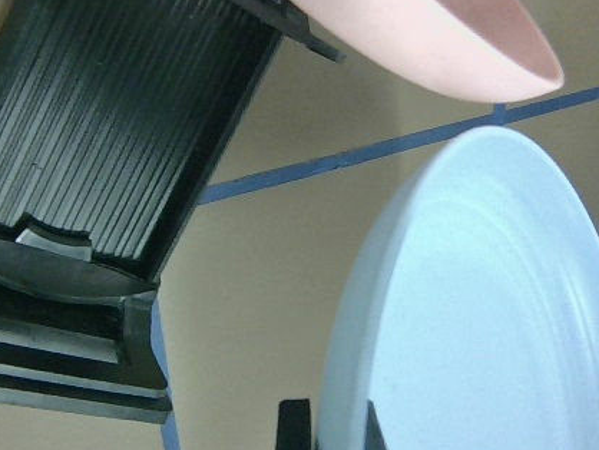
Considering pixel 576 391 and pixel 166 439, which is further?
pixel 166 439

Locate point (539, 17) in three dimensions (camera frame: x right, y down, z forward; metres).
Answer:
(0.151, -0.130, 0.421)

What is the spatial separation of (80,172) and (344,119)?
154mm

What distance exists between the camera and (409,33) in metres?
0.151

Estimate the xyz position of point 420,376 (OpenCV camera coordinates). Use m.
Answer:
(0.037, 0.046, 0.206)

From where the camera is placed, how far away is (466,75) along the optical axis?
0.164 meters

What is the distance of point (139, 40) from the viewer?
27.7 centimetres

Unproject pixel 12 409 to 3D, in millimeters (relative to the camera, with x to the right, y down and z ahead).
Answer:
(-149, 95, 341)

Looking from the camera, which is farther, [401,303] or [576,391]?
[576,391]

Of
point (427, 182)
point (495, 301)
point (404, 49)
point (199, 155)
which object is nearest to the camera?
point (404, 49)

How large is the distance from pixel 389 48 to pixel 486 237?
9.2cm

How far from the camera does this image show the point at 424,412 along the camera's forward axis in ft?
0.679

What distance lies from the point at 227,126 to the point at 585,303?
17.1cm

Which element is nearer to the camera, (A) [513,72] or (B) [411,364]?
(A) [513,72]

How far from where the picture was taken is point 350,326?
0.144 meters

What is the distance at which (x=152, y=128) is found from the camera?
29.6 centimetres

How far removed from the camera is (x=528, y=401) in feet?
0.817

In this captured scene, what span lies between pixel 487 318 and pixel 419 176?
3.13 inches

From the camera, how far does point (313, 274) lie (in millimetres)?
411

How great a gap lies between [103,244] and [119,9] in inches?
4.17

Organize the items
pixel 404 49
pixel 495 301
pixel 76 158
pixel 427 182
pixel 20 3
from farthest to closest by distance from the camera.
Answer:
pixel 76 158 > pixel 20 3 > pixel 495 301 > pixel 427 182 > pixel 404 49

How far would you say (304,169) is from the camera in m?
0.375

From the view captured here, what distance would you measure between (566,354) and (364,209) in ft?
0.565
